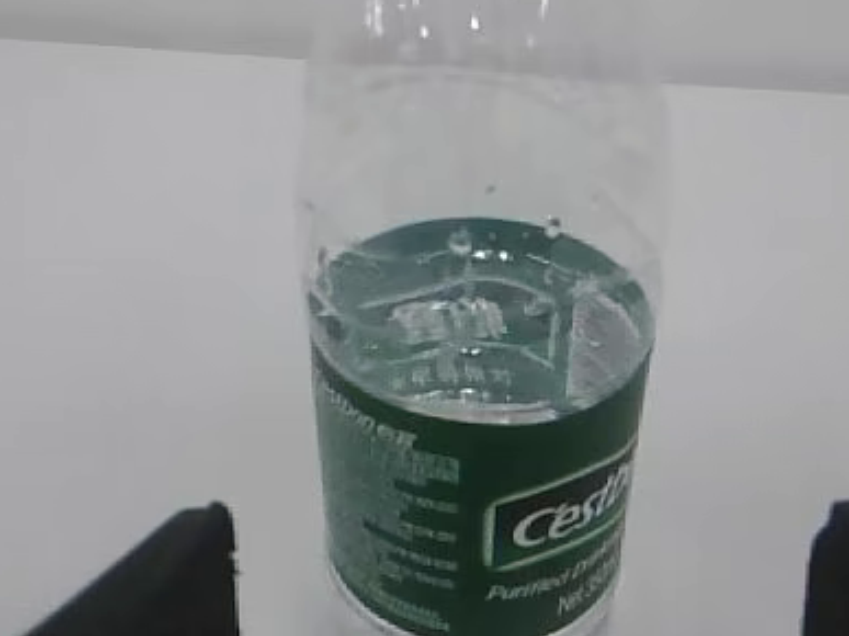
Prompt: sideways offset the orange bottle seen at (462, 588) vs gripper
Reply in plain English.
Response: I don't see any orange bottle in this image.

Prompt: Where in the image can you see a bottle?
Response: (477, 422)

